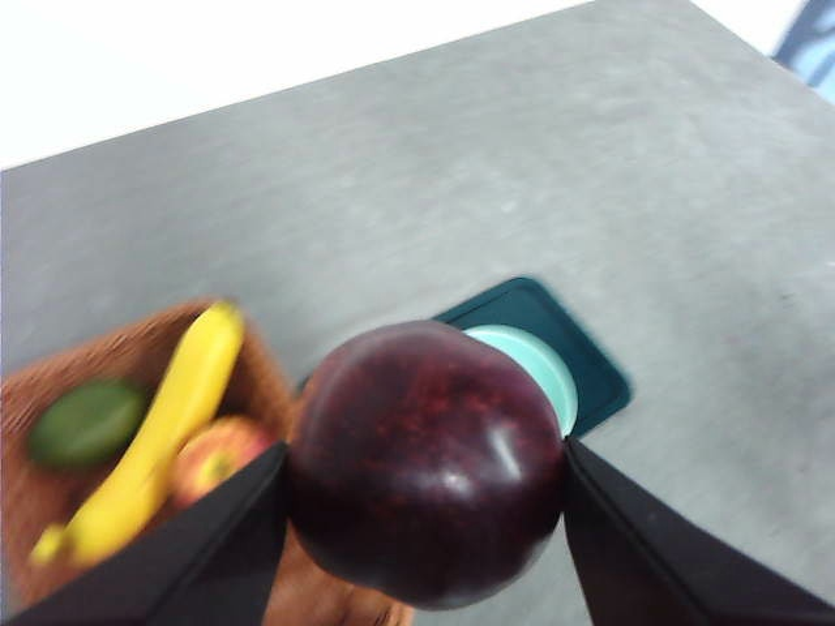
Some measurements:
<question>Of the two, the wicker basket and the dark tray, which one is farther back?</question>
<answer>the dark tray</answer>
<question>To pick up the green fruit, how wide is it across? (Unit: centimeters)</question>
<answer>5.4 cm</answer>
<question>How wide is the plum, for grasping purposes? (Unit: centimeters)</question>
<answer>5.1 cm</answer>
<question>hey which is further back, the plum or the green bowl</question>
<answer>the green bowl</answer>
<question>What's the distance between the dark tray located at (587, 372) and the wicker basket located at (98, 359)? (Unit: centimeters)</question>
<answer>40.5 cm</answer>
